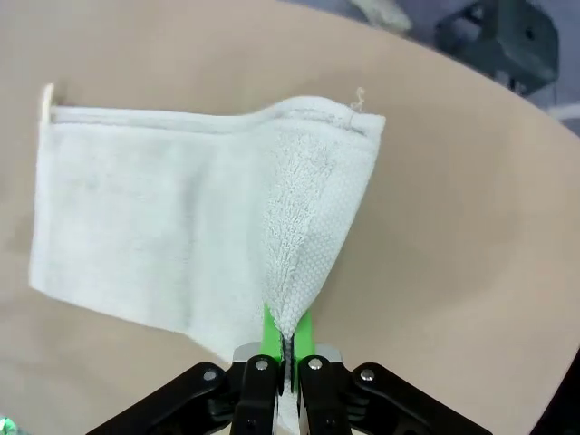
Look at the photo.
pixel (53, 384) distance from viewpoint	29.1 centimeters
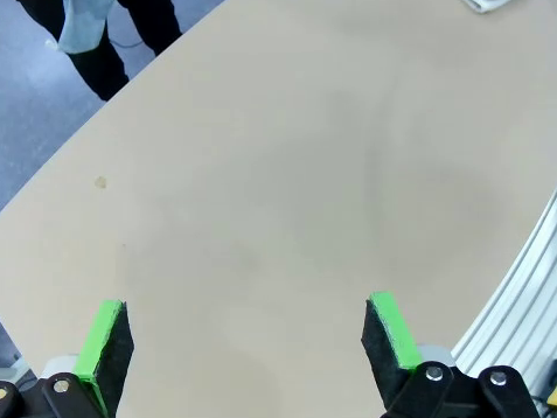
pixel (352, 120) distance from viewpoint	57.1 centimeters
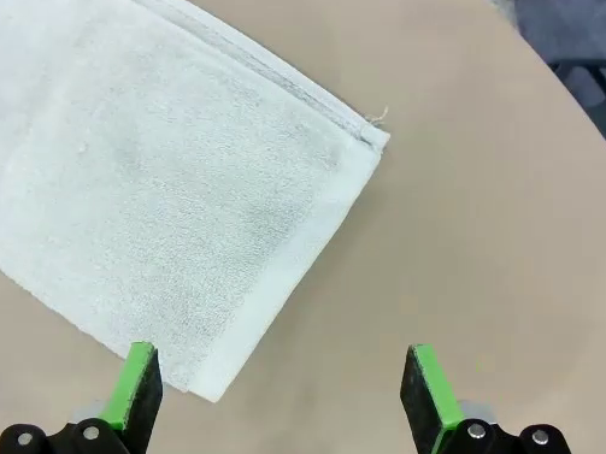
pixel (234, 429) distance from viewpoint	25.3 centimeters
